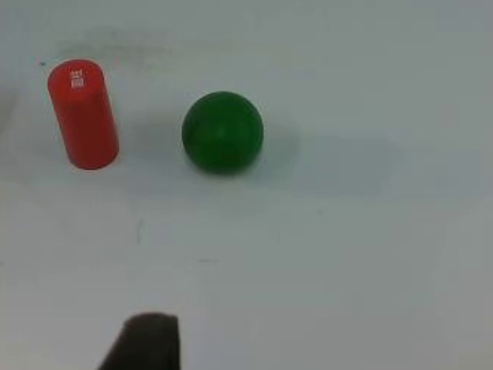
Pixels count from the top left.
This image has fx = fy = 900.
**Question:** open gripper how much for the red cylinder near 85,115?
**Answer:** About 0.028 metres across.

**Question:** How far is the red cylinder near 85,115 from me, looking through this camera?
**Answer:** Roughly 0.458 metres.

